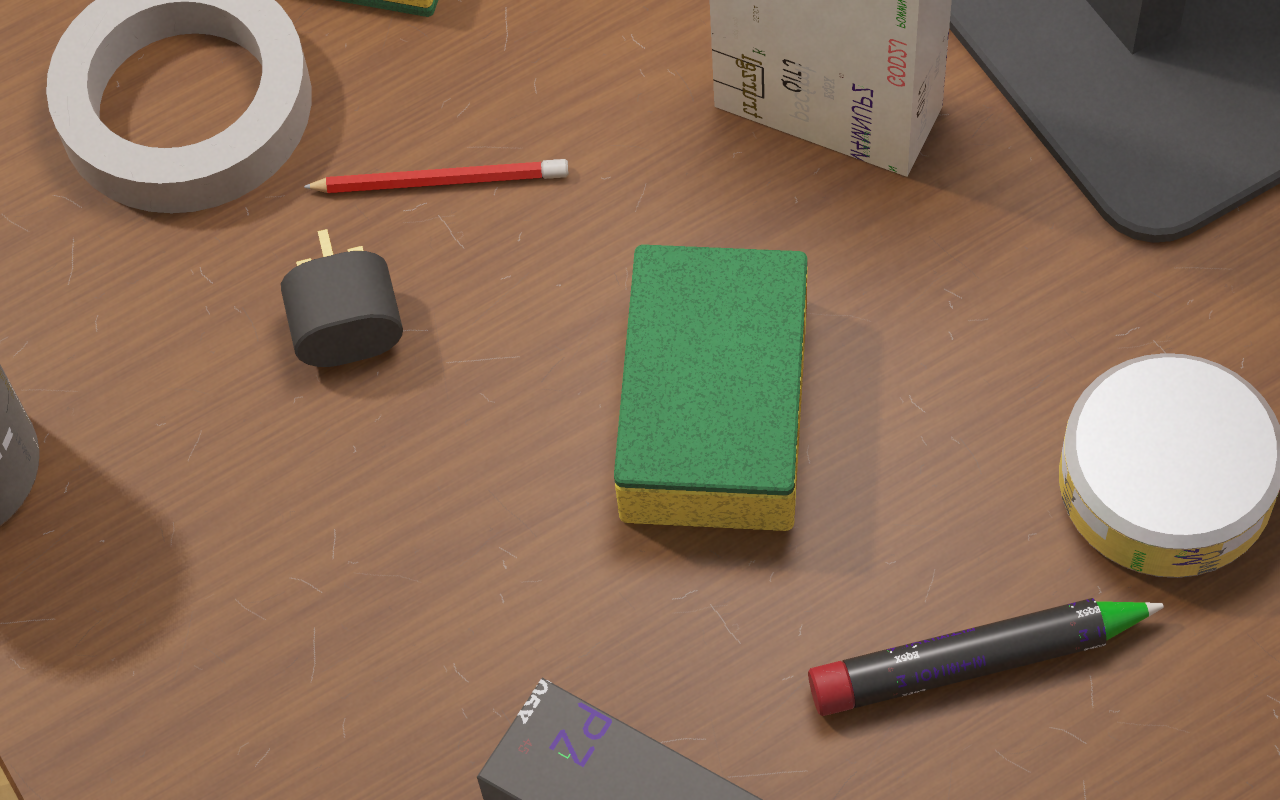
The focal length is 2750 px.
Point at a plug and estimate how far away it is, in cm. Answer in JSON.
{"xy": [341, 306], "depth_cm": 111.4}
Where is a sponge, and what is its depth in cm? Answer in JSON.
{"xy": [712, 388], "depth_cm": 108.2}
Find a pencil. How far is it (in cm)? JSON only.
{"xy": [442, 176], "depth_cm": 117.2}
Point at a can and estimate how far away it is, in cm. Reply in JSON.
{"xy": [1170, 465], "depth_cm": 106.2}
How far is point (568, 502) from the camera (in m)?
1.11
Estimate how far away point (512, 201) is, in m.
1.17
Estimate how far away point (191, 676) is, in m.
1.08
